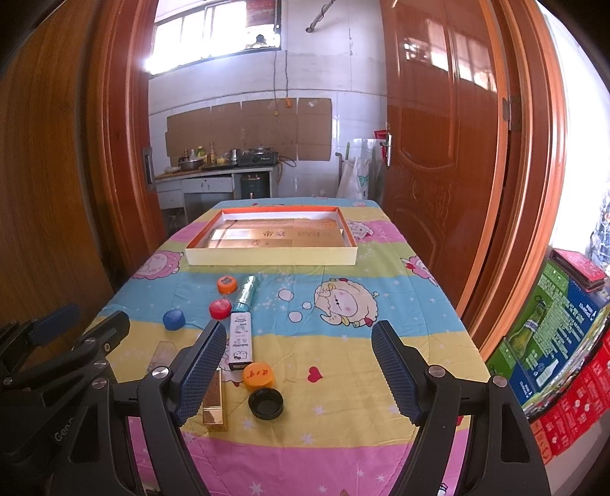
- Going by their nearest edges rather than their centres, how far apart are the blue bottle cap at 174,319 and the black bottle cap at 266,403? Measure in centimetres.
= 13.6
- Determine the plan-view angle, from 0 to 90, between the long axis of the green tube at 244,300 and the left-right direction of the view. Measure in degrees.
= 88
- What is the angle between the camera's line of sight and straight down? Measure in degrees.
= 63
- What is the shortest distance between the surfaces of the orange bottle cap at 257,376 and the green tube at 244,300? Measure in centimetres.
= 8.5
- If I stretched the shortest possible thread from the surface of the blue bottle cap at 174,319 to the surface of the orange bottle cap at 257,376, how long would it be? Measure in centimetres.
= 11.2
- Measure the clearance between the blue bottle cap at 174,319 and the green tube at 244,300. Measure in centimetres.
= 6.5
